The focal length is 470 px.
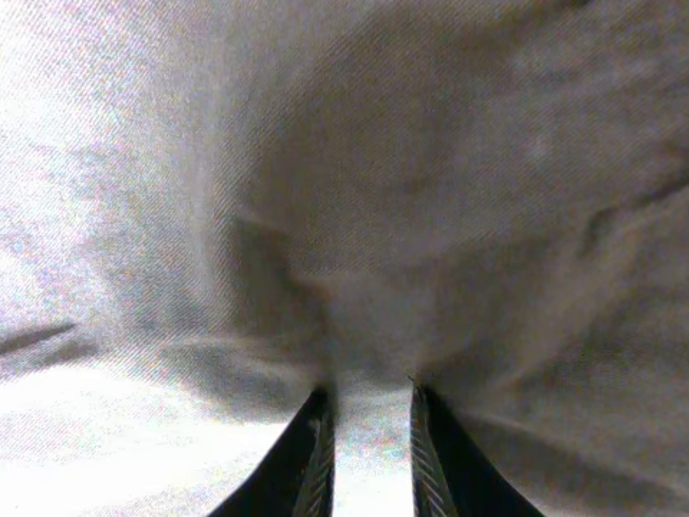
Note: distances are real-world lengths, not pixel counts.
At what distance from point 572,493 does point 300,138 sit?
89mm

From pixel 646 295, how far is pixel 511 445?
0.039m

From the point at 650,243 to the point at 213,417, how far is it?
0.091 m

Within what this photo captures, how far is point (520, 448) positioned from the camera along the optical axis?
0.302 ft

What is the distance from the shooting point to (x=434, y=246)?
83mm

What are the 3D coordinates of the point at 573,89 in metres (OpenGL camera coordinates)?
(0.036, 0.027, -0.072)

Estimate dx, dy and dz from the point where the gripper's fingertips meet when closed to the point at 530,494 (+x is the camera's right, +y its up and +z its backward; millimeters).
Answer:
(34, -15, -1)

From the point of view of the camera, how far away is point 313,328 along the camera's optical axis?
92 millimetres

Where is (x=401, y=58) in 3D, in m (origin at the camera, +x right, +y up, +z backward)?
(0.009, 0.033, -0.075)

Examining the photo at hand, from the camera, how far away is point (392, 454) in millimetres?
98

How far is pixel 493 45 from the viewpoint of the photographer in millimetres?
72

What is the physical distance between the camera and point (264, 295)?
0.291ft

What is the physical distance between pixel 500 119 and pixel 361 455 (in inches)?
2.85

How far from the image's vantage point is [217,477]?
106mm

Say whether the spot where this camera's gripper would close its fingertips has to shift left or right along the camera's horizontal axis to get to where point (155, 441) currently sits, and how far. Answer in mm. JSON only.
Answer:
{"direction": "left", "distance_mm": 47}

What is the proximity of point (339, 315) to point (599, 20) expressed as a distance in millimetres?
65

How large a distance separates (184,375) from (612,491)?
91 mm

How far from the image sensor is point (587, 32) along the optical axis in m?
0.069

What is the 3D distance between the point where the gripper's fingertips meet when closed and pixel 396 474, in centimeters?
1.4

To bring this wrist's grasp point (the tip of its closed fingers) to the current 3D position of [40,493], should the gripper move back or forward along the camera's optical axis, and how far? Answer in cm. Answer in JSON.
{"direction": "forward", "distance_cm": 2.2}

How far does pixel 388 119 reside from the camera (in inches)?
3.09

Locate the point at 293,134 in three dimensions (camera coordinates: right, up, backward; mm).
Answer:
(-9, 22, -81)
